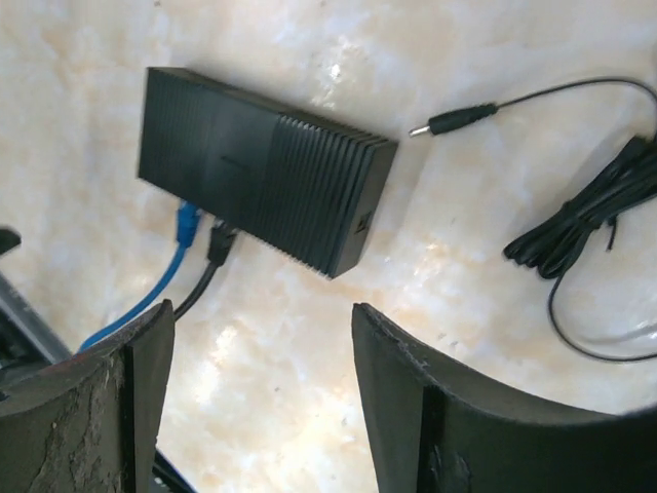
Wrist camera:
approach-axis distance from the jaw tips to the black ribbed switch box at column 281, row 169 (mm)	84
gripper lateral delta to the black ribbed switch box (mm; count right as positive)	8
